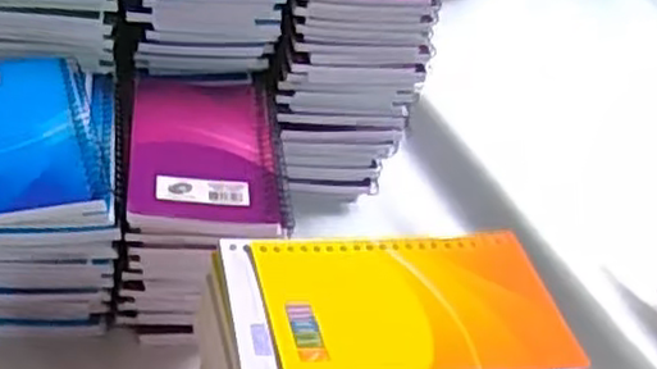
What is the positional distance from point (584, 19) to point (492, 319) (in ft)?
2.226

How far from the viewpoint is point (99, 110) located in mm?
521

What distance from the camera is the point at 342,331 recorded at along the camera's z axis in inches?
14.99

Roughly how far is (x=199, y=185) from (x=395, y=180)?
0.796 feet

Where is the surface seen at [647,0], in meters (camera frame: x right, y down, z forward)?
(0.346, -0.203, 1.046)

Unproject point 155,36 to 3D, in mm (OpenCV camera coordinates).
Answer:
(-110, -95, 564)

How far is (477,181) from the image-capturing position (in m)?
0.706

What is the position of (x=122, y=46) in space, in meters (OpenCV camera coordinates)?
(-0.133, -0.089, 0.566)

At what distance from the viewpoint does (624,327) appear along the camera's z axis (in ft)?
2.003

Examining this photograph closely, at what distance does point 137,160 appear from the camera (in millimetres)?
493

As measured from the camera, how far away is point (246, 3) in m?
0.561

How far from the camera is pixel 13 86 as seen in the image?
1.670 ft

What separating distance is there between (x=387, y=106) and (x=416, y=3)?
0.262 ft

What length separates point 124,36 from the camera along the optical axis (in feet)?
1.844

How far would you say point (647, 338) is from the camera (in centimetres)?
60.7
